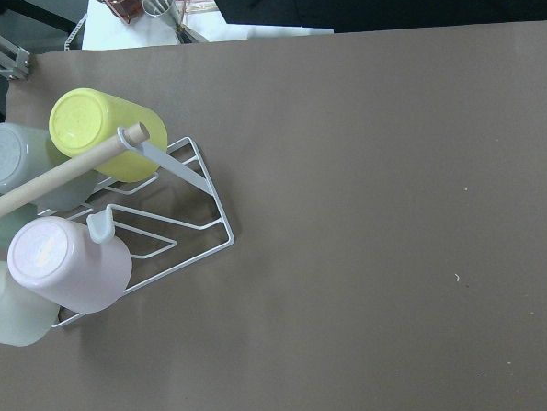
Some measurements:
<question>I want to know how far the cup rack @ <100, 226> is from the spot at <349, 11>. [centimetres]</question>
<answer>My estimate is 37.6 cm.</answer>
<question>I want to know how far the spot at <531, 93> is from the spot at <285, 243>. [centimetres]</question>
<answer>My estimate is 28.8 cm.</answer>
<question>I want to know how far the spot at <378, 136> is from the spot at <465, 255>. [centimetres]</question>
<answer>My estimate is 14.6 cm.</answer>
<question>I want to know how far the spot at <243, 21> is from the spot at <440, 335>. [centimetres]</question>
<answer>My estimate is 44.8 cm.</answer>
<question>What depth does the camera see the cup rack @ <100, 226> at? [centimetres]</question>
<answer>Depth: 31.9 cm.</answer>
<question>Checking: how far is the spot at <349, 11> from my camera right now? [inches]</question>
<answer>Close to 19.8 in.</answer>
